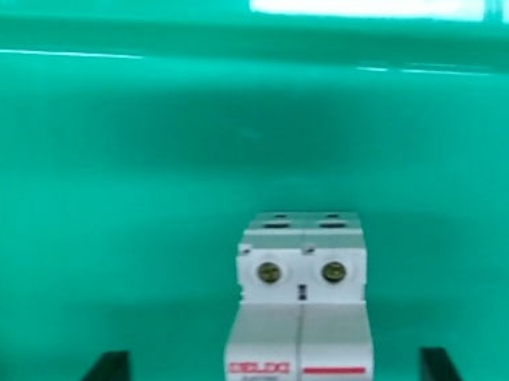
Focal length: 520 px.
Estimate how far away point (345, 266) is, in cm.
14.4
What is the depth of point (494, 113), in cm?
17.4
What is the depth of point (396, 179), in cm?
18.1
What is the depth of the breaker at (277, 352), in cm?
12.8
